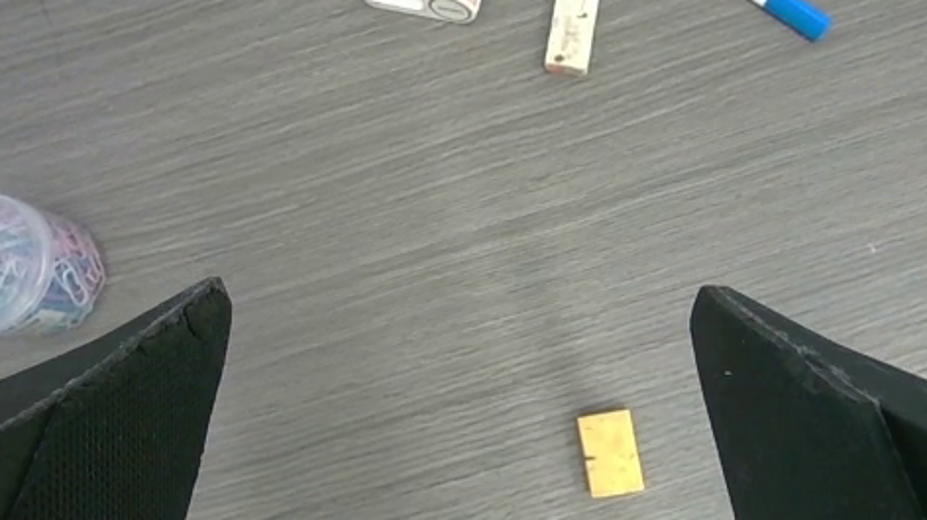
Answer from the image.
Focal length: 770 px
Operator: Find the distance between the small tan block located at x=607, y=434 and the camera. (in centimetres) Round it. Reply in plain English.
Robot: Approximately 31 cm.
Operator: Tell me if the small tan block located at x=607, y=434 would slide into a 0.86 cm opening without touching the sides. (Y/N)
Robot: N
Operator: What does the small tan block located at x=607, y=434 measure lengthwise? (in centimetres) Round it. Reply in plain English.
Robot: That's around 3 cm.
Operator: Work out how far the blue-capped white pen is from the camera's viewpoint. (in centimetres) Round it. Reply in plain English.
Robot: Maybe 36 cm.
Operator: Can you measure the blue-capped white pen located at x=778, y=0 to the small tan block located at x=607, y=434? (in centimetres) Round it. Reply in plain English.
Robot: About 21 cm.
